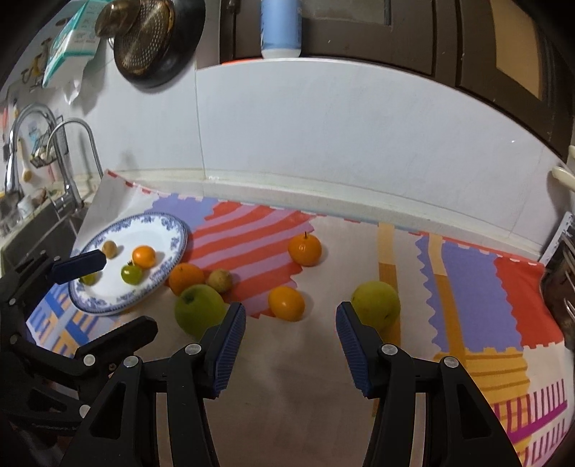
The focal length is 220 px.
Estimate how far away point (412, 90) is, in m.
0.20
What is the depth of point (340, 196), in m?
0.33
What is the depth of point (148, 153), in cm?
37.0
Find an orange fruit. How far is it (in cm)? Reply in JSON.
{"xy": [286, 302], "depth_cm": 20.2}
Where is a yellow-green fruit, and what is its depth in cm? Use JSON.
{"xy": [376, 304], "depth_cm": 18.3}
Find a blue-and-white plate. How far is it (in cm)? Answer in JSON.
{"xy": [160, 231], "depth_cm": 31.2}
